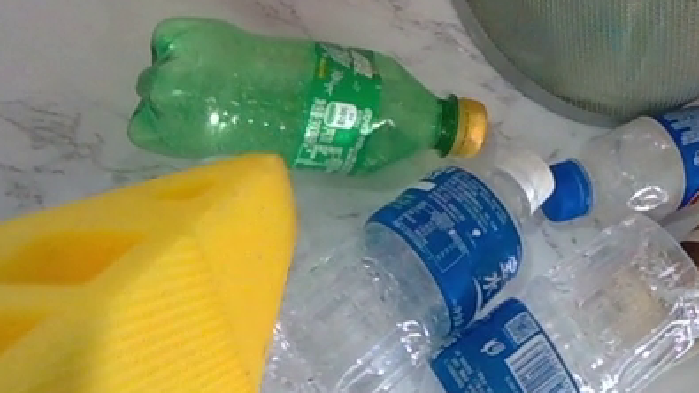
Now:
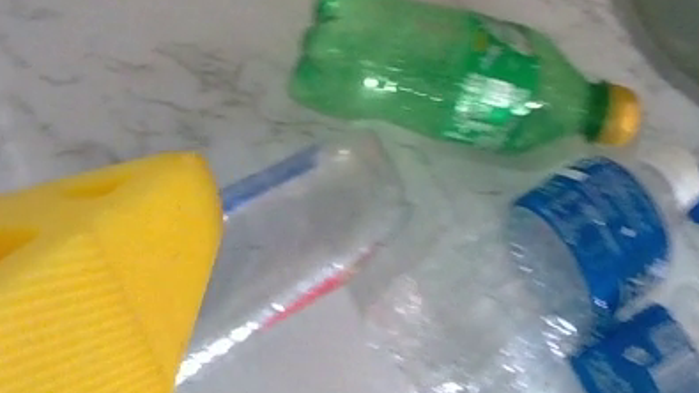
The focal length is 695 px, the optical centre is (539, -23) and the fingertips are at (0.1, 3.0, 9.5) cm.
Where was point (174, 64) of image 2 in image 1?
[2, 123]
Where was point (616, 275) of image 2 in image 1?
[470, 275]
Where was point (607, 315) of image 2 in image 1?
[464, 315]
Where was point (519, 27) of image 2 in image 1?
[364, 52]
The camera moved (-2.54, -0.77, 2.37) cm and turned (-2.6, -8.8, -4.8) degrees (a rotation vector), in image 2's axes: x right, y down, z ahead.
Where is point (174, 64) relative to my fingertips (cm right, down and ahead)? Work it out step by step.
Same point in image 1: (2, 123)
Lens distortion: small, but the point shifts too little to triangulate reliably
Depth by eye ~ 30.8 cm
Right of the camera = (x - centre x) * depth / focal length = (174 - 539) * 30.8 / 695 = -16.2 cm
Down from the camera = (y - centre y) * depth / focal length = (64 - (-23)) * 30.8 / 695 = 3.9 cm
Offset = (right, down, depth) - fingertips = (-16.2, 3.9, 30.8) - (0.1, 3.0, 9.5) = (-16.3, 0.9, 21.3) cm
Between the fingers? no
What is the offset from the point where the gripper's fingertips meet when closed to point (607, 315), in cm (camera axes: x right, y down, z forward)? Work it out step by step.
Same point in image 1: (464, 315)
Lens distortion: small
With the camera's turn undone = (464, 315) rotated by (2.6, 8.8, 4.8) degrees = (545, 272)
Disparity in x = 545 - 607 = -62 px
Pixels from centre = 545 - 539 = 6 px
Depth = (focal length * move right - pixels from centre * move ahead) / disparity = (695 * (-2.54) - 6 * 2.37) / (-62) = (-1765.3 - 14.22) / (-62) = -1779.52 / (-62) = 28.7 cm
Right of the camera ~ 2.9 cm
Down from the camera ~ 14.1 cm
Offset = (right, down, depth) - fingertips = (2.9, 14.1, 28.7) - (0.1, 3.0, 9.5) = (2.8, 11.1, 19.2) cm
Between the fingers? no
